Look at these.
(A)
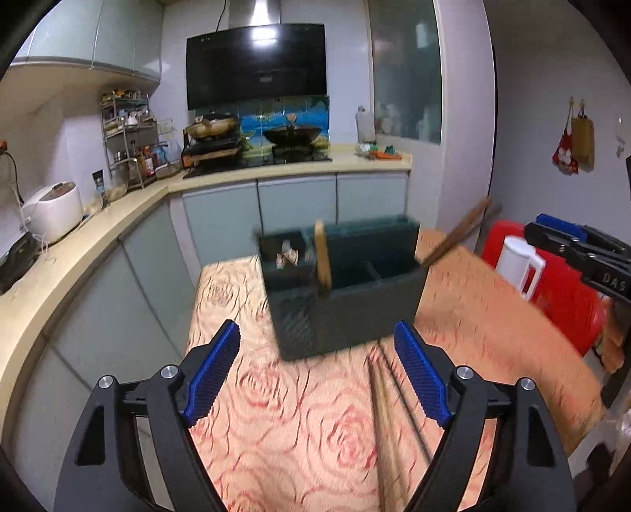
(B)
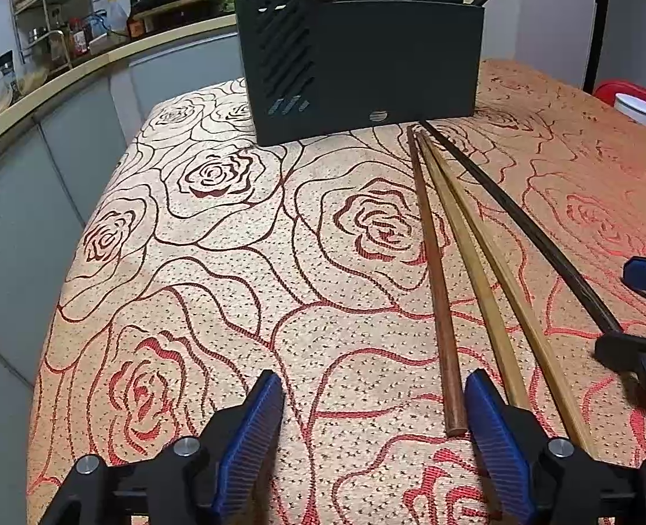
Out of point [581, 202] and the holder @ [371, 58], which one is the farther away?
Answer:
The farther one is the holder @ [371, 58].
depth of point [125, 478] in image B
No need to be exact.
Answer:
It's about 0.07m away.
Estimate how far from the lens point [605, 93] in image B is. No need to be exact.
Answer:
About 0.65m.
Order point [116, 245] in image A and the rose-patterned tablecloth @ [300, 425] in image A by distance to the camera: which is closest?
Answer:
Pretty sure it's the rose-patterned tablecloth @ [300, 425] in image A.
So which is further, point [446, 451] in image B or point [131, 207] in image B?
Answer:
Point [131, 207] in image B is further.
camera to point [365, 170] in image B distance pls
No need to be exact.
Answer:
I'd say 0.24m.
